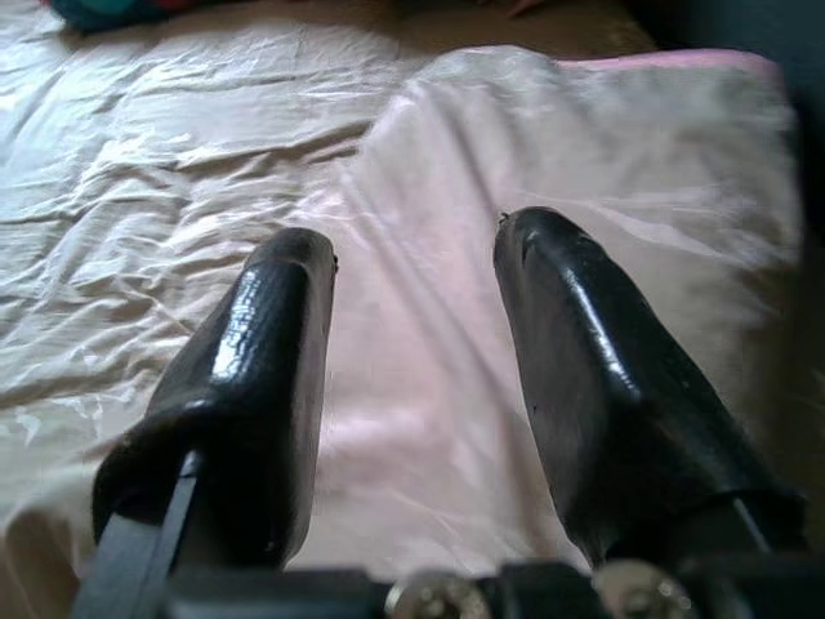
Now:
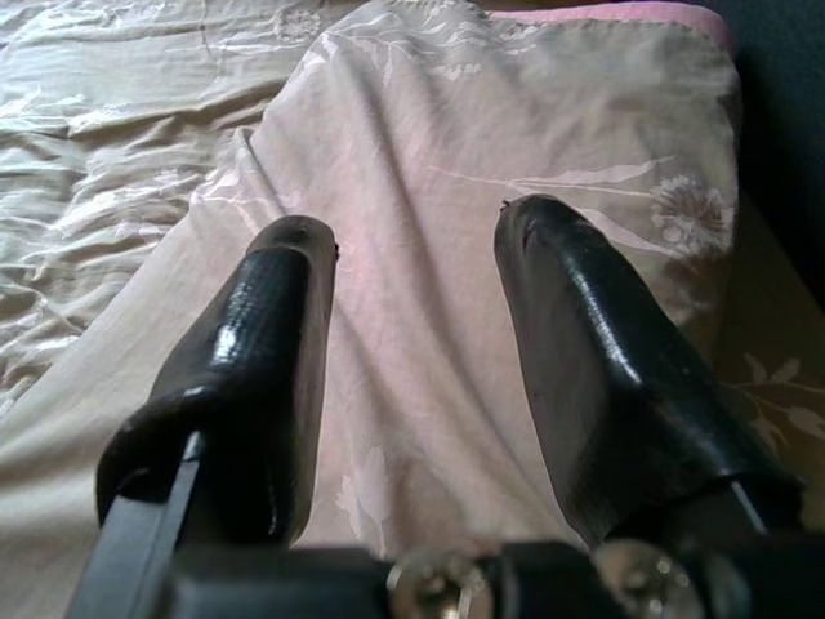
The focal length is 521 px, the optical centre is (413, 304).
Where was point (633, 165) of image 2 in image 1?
[700, 188]
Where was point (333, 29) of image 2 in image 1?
[419, 76]
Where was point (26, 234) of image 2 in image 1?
[141, 250]
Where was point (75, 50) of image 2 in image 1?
[182, 98]
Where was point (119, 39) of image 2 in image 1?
[219, 88]
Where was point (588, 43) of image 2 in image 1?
[652, 86]
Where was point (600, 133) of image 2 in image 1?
[668, 161]
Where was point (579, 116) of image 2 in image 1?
[648, 147]
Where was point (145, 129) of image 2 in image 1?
[243, 163]
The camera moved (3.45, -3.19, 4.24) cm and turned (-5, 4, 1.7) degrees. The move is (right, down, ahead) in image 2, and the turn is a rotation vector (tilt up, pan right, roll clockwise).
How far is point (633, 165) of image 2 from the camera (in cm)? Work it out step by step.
In image 1: (700, 188)
Lens distortion: small
With the camera's turn undone = (700, 188) rotated by (5, -4, -1.7) degrees = (656, 136)
Disparity in y = 136 - 165 = -29 px
Pixels from centre = 136 - 304 = -168 px
Depth = (focal length * move down - pixels from centre * move ahead) / disparity = (521 * (-3.19) - (-168) * 4.24) / (-29) = (-1661.99 - (-712.32)) / (-29) = -949.67 / (-29) = 32.7 cm
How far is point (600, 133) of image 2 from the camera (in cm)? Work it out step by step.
In image 1: (668, 161)
Lens distortion: small
With the camera's turn undone = (668, 161) rotated by (5, -4, -1.7) degrees = (626, 109)
Disparity in x = 626 - 600 = 26 px
Pixels from centre = 626 - 413 = 213 px
Depth = (focal length * move right - pixels from centre * move ahead) / disparity = (521 * 3.45 - 213 * 4.24) / 26 = (1797.45 - 903.12) / 26 = 894.33 / 26 = 34.4 cm
